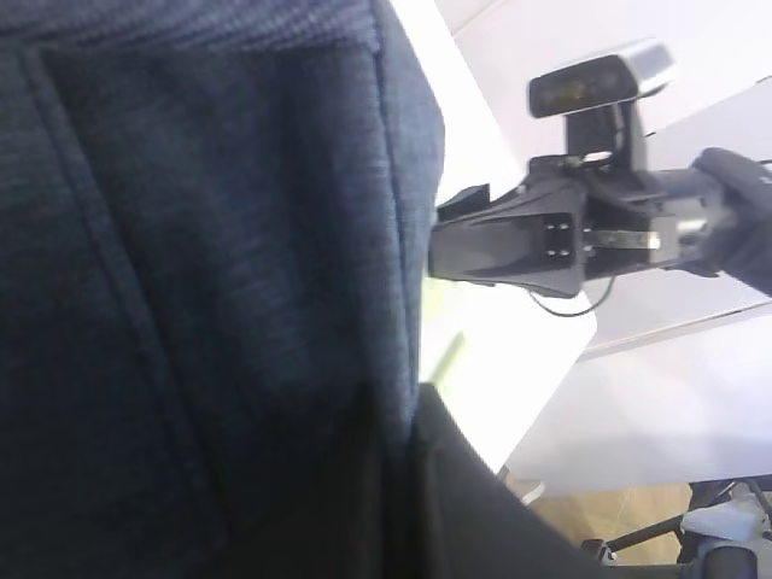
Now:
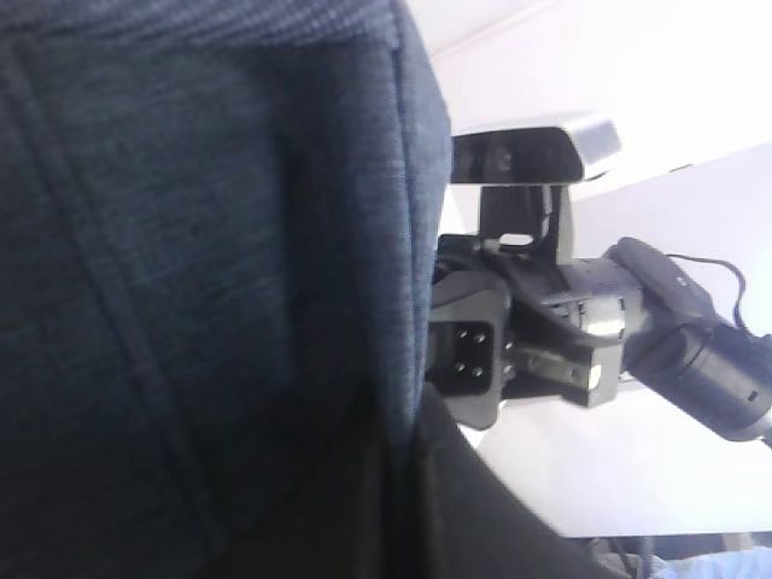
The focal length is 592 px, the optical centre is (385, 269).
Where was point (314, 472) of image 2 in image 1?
on the gripper
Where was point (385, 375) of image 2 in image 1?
moved
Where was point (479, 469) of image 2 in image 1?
on the gripper
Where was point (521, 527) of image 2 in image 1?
on the gripper
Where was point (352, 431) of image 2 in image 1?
on the gripper
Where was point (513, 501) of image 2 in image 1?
on the gripper
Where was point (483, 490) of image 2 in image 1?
on the gripper
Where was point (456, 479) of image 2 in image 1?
on the gripper
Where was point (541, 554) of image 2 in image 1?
on the gripper
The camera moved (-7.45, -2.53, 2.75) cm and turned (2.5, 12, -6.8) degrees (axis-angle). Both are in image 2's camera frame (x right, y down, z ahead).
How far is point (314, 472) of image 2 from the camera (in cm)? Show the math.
In image 1: it moves with the camera, so can't triangulate
Depth by eye ≈ 8.4 cm
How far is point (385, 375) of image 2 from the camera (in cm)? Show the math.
In image 1: it moved, so can't triangulate
Depth by eye ≈ 10.1 cm
